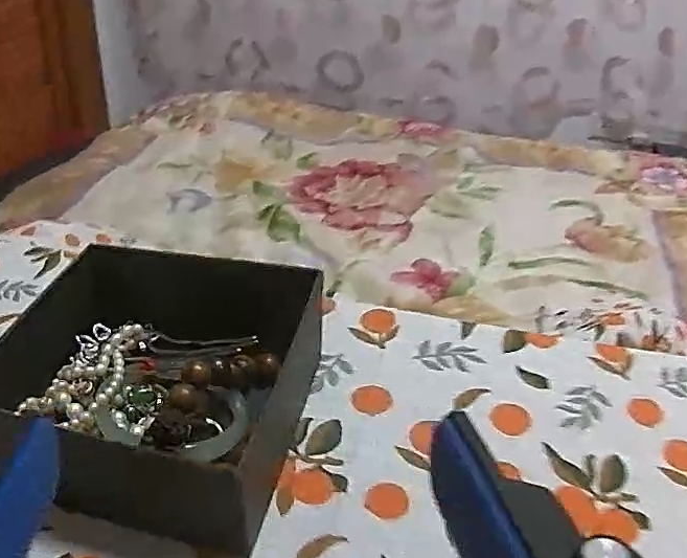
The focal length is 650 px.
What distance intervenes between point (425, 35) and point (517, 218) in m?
1.110

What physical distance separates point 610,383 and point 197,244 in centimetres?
77.5

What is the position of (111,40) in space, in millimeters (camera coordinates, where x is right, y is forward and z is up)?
(-832, 2139, 880)

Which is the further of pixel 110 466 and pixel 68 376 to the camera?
pixel 68 376

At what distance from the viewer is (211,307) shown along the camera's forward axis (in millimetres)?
328

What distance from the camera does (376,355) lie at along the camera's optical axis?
348 millimetres

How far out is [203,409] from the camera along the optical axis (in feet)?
0.887

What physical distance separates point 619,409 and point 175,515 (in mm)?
225

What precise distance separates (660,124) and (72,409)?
2.099m

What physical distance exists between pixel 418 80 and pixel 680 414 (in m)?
1.901

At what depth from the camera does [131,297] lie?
334 millimetres

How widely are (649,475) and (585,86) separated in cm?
192.7

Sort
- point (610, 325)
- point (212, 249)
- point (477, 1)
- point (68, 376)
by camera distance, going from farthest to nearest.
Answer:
1. point (477, 1)
2. point (212, 249)
3. point (610, 325)
4. point (68, 376)

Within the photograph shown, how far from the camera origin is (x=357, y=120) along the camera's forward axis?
144.4 cm

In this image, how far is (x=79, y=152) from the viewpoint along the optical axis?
1222 millimetres

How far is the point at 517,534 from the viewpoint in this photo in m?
0.084

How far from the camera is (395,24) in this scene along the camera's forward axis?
6.487 ft

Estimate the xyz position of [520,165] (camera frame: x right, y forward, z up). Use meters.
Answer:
(0.366, 1.274, 0.226)

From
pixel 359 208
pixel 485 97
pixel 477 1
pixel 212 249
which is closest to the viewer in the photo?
pixel 212 249

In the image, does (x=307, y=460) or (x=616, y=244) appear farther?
(x=616, y=244)

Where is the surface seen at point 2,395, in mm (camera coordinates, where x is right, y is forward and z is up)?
(-152, 258, -54)

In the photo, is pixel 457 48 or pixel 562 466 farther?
pixel 457 48

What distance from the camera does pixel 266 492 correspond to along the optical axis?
9.96 inches
